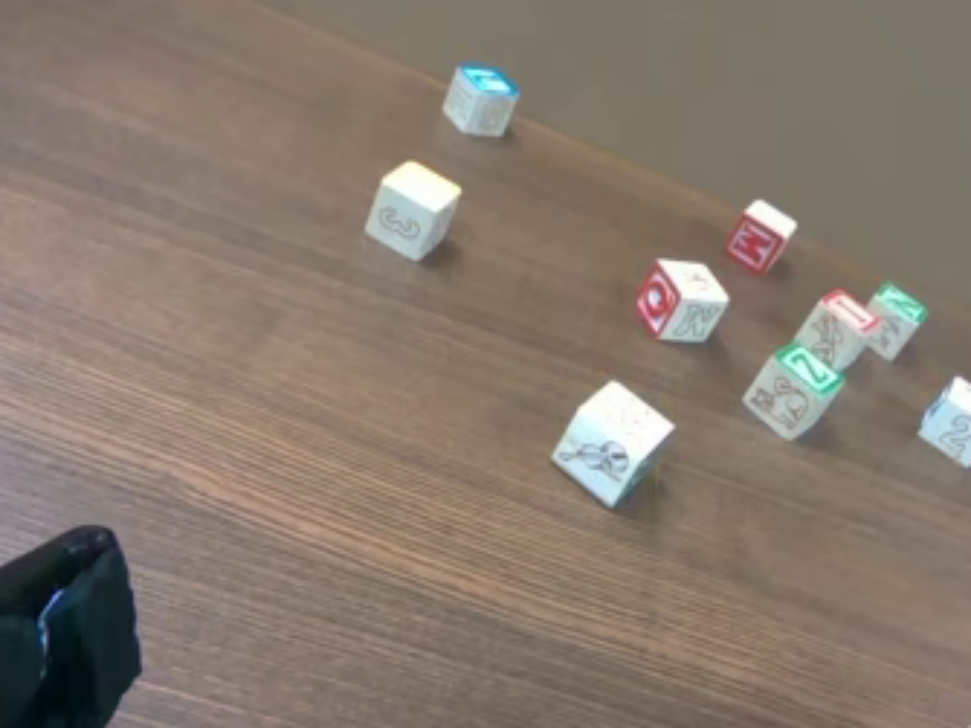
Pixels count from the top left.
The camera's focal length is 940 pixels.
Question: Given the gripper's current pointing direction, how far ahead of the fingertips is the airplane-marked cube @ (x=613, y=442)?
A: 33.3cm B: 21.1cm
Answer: B

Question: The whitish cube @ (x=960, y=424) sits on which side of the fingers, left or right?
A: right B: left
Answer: A

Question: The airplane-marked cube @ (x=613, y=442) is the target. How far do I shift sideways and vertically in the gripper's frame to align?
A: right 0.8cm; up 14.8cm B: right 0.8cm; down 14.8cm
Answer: B

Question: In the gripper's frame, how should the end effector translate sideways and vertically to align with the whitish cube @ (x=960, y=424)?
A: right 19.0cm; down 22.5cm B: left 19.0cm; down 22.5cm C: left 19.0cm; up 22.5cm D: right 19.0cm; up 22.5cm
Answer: A

